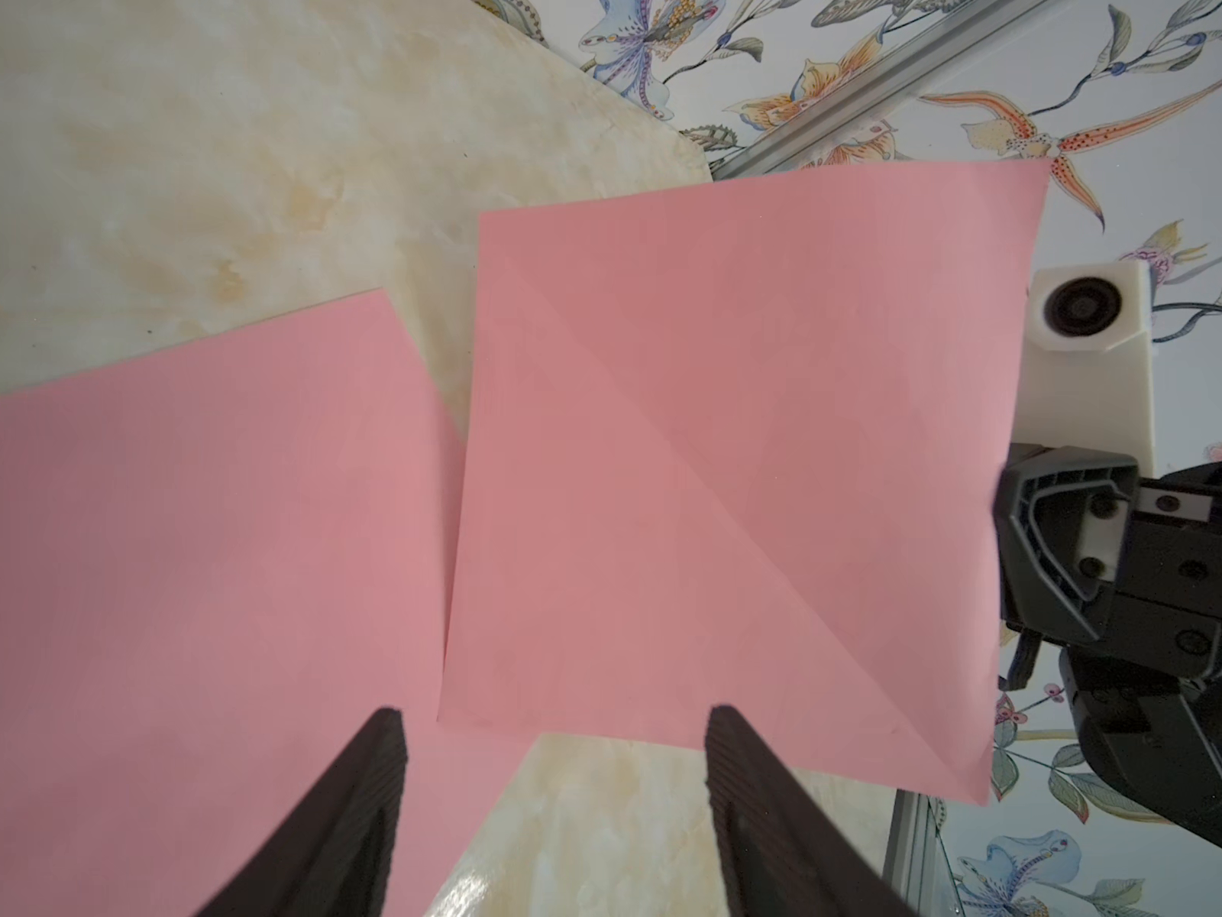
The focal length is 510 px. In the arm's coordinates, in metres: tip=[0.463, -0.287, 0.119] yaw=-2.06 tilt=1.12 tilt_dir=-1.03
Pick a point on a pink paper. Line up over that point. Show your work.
Pink paper: at (746, 351)
Spot straight below the gripper: (316, 718)
Gap right in the picture ≈ 0.065 m
Gap up in the picture ≈ 0.101 m
Picture right, in the arm's axes = (cos(yaw), sin(yaw)) = (cos(-2.06), sin(-2.06)) = (-0.470, -0.883)
Picture up, in the arm's axes = (-sin(yaw), cos(yaw)) = (0.883, -0.470)
Move = gap right × picture right + gap up × picture up = 0.065 × (-0.470, -0.883) + 0.101 × (0.883, -0.470) = (0.059, -0.105) m
New position = tip + move = (0.463, -0.287) + (0.059, -0.105) = (0.522, -0.392) m
Length of the move = √(0.059² + (-0.105)²) = 0.120 m
Lined up already (within 0.02 m)? 0.120 ≥ 0.02, so no
